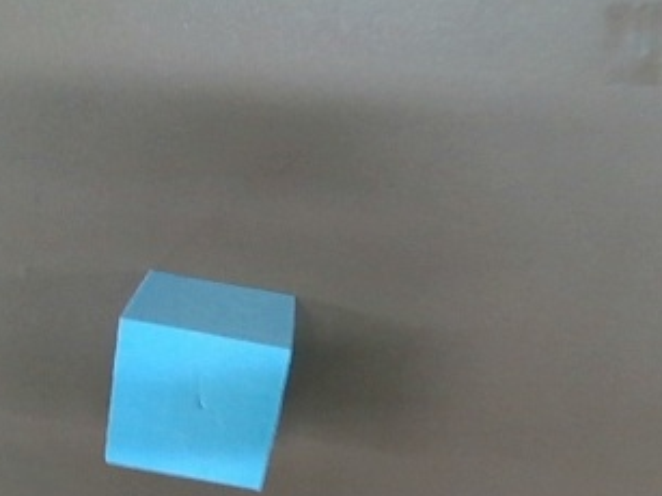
the blue block width across: 62 mm
